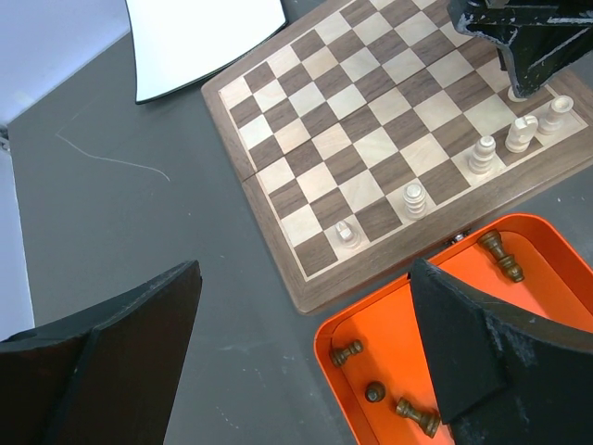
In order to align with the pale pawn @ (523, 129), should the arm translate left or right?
Right.
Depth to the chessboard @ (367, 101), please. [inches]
Roughly 13.4 in.
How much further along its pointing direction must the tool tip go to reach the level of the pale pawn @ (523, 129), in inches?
Roughly 5.3 in.
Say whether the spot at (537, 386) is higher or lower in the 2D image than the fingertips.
Lower.
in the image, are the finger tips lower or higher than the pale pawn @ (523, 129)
Lower.
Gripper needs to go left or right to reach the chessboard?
Right.
